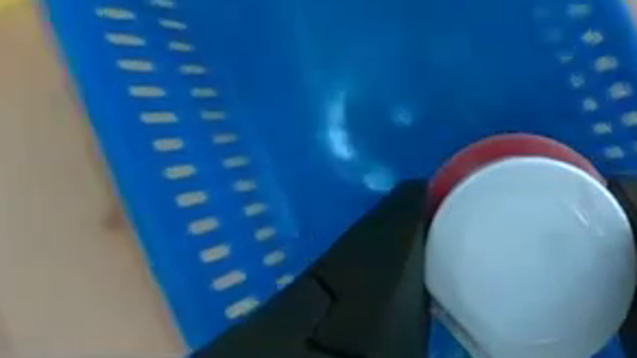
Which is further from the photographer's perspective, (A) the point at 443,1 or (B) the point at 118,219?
(B) the point at 118,219

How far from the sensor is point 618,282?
0.284ft

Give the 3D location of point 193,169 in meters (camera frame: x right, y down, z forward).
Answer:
(-0.029, -0.003, 0.183)

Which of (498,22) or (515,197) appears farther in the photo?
(498,22)

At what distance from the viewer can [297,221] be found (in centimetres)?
21.3

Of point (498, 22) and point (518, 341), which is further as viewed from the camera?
point (498, 22)

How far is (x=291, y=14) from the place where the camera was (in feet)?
0.688

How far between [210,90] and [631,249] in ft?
0.470

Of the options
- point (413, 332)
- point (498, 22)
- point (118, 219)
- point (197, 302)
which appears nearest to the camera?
point (413, 332)

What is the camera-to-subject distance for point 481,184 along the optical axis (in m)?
0.090

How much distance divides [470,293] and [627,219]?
24 millimetres

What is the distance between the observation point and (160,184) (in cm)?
16.8

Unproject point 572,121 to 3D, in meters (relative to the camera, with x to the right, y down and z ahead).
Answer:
(0.070, -0.016, 0.188)

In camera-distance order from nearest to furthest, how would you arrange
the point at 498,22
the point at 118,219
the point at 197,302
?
the point at 197,302 → the point at 498,22 → the point at 118,219

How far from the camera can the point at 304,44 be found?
0.209 m

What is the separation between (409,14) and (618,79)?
0.071m

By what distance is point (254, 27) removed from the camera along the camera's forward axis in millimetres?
212

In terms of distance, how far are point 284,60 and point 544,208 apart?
134 mm

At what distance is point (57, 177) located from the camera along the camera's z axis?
23.1 centimetres

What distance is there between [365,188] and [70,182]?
88mm

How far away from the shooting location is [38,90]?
232mm

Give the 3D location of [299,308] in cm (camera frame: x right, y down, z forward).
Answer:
(-0.1, 1.2, 7.1)

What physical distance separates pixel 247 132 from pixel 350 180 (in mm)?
32
